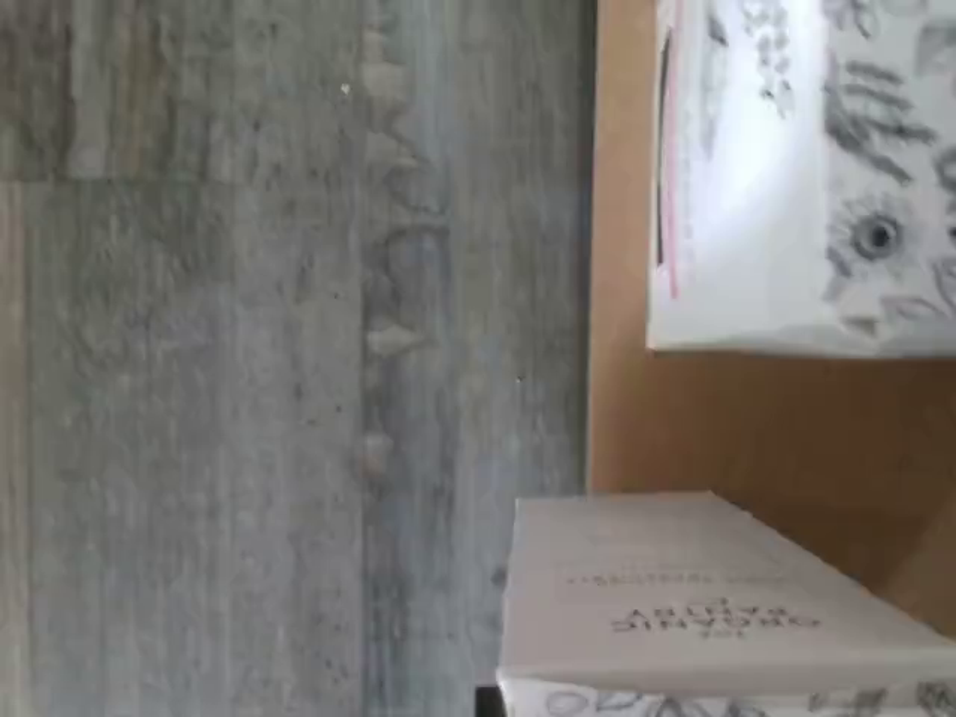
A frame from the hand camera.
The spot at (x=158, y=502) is 0.0 inches above the floor.
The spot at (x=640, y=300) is 2.8 inches above the floor.
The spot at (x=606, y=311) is 2.7 inches above the floor.
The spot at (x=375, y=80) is 0.0 inches above the floor.
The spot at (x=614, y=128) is 2.8 inches above the floor.
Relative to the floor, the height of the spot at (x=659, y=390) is 2.8 inches.
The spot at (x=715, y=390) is 2.9 inches above the floor.
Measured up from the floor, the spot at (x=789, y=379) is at 2.9 inches.
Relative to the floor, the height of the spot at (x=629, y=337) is 2.8 inches.
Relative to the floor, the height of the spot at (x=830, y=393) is 2.9 inches.
